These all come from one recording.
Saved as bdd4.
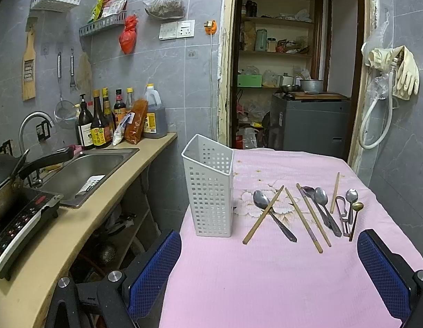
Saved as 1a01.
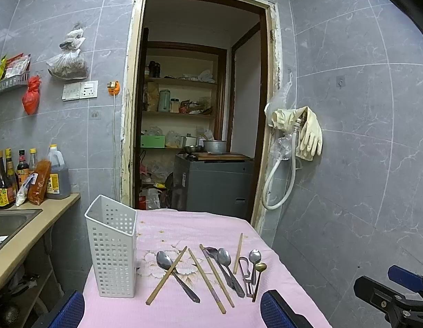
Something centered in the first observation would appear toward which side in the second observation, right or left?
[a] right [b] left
b
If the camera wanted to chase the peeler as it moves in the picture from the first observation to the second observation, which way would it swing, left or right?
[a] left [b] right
a
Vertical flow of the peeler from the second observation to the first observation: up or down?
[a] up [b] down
a
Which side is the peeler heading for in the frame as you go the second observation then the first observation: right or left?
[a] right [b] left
a
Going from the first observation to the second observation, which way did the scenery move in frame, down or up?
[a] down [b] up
a
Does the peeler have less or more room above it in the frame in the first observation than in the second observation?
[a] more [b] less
b
